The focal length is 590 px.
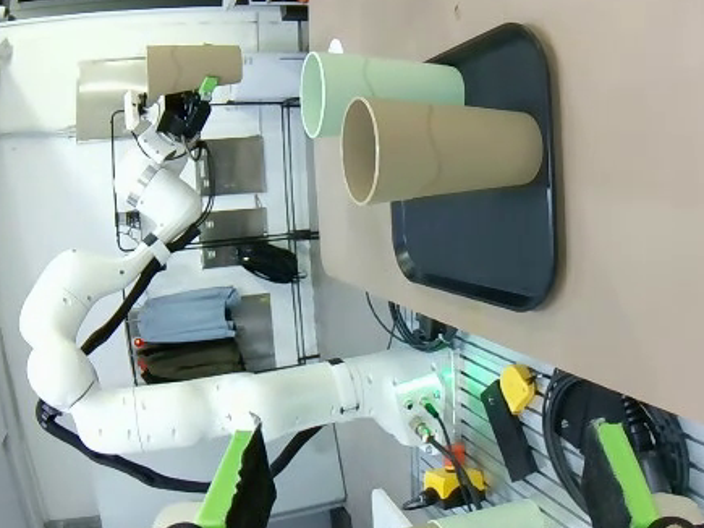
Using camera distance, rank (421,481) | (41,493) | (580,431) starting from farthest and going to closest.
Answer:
(41,493)
(421,481)
(580,431)

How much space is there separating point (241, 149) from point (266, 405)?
3587 millimetres

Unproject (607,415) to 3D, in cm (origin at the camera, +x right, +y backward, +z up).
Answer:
(29.0, -60.9, -17.4)

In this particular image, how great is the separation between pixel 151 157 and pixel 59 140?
3512mm

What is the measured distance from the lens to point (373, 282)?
2.986ft

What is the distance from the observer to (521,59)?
1.608 ft

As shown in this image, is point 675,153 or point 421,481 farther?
point 421,481

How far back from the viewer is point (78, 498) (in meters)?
4.34

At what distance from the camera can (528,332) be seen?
529mm

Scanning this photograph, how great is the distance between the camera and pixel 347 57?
0.55 m

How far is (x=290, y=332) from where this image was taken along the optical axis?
449.3 centimetres

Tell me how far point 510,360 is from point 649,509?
758 mm

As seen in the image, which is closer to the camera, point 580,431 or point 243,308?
point 580,431

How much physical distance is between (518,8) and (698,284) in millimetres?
302

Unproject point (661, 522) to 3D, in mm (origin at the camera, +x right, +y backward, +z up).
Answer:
(55, -88, -47)

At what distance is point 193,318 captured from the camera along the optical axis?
410.6 centimetres

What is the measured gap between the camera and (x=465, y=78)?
1.928 feet
